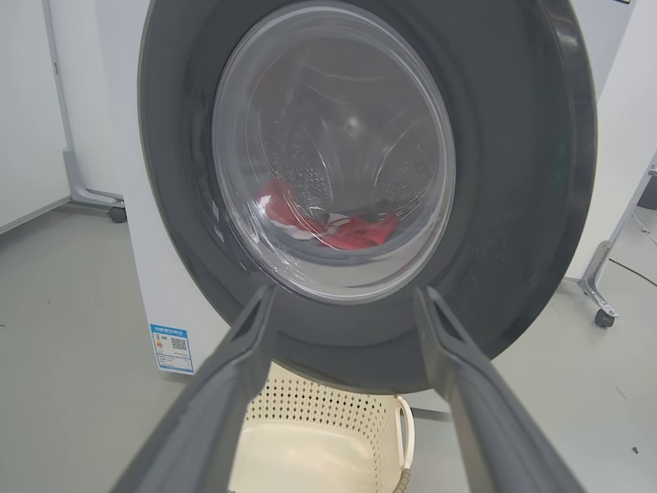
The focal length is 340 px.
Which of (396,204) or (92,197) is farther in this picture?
(92,197)

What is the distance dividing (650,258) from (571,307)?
2.873 feet

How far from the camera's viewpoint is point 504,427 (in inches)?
2.36

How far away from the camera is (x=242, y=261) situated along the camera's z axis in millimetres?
453

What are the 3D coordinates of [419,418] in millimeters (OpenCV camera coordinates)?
(162, 309, 598)

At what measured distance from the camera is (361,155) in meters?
0.447

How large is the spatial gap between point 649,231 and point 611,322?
1372 millimetres

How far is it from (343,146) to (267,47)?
0.145m

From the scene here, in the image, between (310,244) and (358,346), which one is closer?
(358,346)

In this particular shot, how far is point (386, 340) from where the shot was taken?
1.058ft

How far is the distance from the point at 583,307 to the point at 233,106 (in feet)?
3.769

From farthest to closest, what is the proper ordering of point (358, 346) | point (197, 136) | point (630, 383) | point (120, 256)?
1. point (120, 256)
2. point (630, 383)
3. point (197, 136)
4. point (358, 346)

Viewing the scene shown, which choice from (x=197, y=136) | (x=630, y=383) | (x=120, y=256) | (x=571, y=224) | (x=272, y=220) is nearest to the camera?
(x=571, y=224)

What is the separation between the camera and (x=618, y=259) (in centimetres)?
137.5

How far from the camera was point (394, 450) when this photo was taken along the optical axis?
1.416 ft

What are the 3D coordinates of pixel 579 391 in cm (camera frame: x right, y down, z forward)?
(55.1, 32.0, 69.9)

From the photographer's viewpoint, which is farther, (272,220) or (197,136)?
(272,220)

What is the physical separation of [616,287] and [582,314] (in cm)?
33.5

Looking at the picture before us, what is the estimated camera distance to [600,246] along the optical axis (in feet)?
3.124

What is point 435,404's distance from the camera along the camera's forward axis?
575mm

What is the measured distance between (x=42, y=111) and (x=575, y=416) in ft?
4.717

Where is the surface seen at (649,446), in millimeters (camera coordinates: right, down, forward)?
(616, 386, 587)

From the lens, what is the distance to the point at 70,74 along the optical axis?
88.0cm
